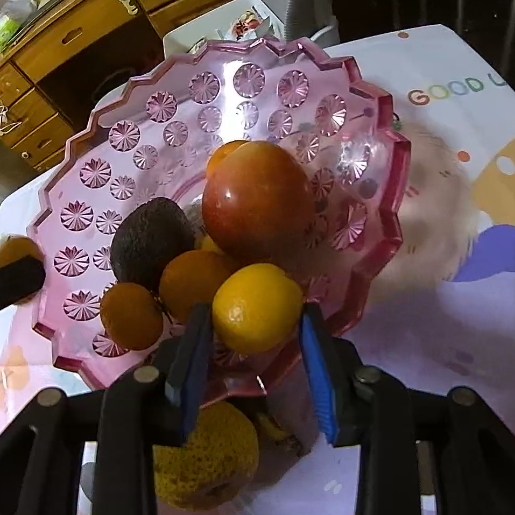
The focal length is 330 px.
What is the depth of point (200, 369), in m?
0.087
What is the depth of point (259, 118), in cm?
25.7
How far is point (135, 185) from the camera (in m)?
0.275
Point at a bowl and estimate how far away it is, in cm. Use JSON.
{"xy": [146, 113], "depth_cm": 27.5}
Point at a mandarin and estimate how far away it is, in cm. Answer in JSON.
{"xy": [256, 307], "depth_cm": 10.7}
